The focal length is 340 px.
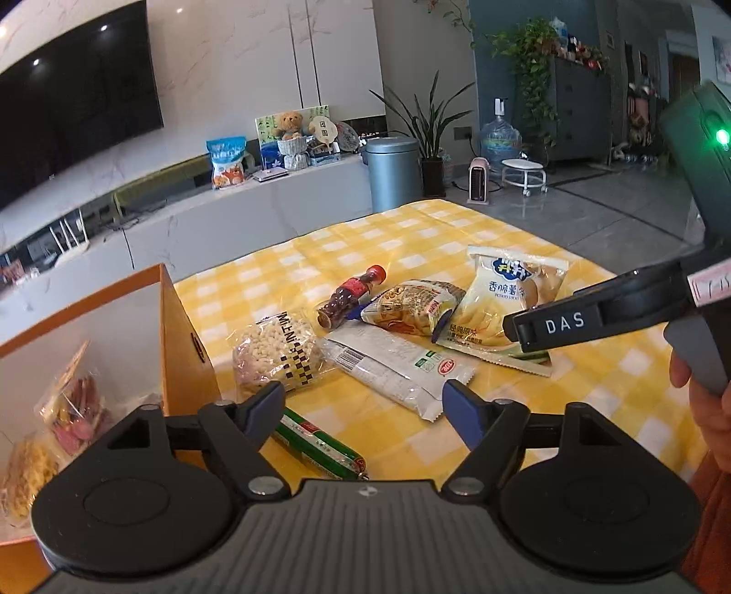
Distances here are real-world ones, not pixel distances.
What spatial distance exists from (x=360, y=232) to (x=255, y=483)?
490 millimetres

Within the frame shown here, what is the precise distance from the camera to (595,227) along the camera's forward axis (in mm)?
1402

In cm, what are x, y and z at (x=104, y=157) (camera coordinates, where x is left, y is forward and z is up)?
(121.1, 112.7, 68.4)

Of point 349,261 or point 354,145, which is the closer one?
point 349,261

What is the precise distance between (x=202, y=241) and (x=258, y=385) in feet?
4.241

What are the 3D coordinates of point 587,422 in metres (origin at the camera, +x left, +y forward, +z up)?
(-0.061, 0.076, -0.032)

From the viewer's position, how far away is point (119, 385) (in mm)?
254

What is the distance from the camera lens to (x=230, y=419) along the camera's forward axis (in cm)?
8.7

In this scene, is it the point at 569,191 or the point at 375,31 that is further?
the point at 569,191

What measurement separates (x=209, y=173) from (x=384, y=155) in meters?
0.847

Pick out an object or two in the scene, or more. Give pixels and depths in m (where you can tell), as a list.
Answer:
- orange box (183, 338)
- white pack (391, 363): 0.284 m
- yellow checked tablecloth (457, 238): 0.477 m

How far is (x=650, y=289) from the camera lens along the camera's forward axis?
8.7cm

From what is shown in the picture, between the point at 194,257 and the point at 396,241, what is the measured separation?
1191 millimetres

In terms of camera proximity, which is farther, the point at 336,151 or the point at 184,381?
the point at 336,151

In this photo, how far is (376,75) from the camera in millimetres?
1590

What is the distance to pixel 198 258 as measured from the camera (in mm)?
1377

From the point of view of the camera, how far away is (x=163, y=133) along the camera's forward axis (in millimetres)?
1235

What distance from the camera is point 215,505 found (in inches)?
1.98
